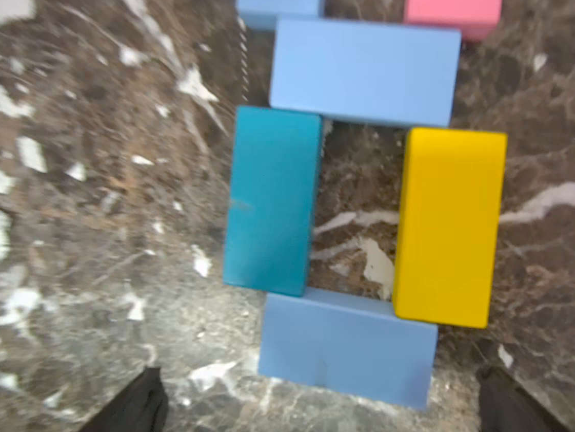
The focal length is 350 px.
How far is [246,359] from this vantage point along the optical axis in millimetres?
148

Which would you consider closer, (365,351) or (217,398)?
(365,351)

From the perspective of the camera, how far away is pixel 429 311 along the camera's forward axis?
116mm

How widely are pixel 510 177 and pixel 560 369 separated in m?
0.069

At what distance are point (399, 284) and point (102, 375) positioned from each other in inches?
5.22

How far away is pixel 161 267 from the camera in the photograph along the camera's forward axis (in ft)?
0.493

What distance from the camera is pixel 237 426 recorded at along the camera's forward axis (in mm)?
152

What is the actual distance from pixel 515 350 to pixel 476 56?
0.337 feet

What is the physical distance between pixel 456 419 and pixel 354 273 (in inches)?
2.60

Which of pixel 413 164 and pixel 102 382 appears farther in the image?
pixel 102 382

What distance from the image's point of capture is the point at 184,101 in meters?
0.140

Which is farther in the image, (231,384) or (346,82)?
(231,384)

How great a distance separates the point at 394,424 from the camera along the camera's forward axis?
0.139 m

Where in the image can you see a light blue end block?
(345, 352)

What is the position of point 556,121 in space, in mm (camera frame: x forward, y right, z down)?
(112, 96, -31)

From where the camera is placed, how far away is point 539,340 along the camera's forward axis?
0.123m

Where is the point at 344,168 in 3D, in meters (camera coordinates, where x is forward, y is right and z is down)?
(0.131, 0.023, -0.017)

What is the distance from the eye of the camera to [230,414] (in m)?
0.152
